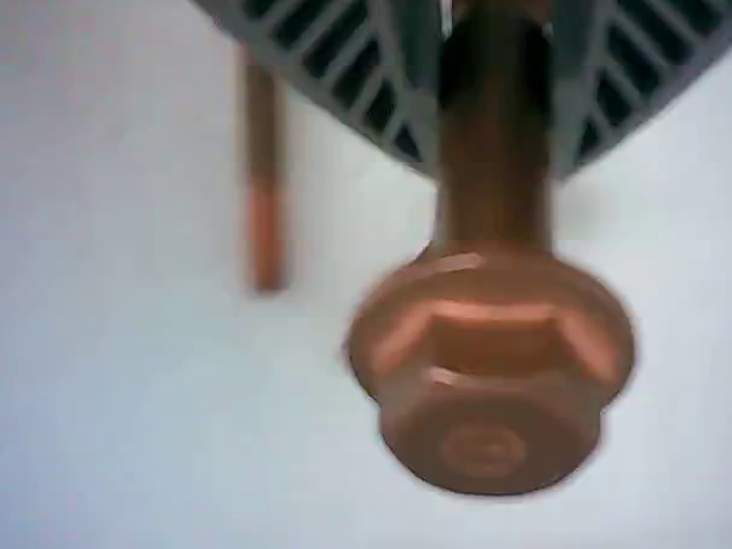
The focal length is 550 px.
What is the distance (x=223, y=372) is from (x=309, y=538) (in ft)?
0.320

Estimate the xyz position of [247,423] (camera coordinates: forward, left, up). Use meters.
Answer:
(0.287, 0.062, -0.078)

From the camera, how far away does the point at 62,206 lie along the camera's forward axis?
0.281 m

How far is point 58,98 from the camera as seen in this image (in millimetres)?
280

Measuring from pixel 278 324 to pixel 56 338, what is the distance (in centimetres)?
11.3

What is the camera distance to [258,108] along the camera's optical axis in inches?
11.21

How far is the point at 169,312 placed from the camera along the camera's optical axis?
285mm

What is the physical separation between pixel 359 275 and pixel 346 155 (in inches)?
2.50

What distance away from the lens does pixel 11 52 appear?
27.8 centimetres

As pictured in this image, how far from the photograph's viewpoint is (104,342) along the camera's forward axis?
0.283 metres

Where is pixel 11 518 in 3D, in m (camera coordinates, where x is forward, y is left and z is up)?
(0.281, 0.183, -0.126)

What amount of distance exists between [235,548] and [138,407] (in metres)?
0.089

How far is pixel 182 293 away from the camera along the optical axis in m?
0.285

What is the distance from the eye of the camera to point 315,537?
0.949 ft

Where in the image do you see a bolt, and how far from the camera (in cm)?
(491, 365), 6.2 cm
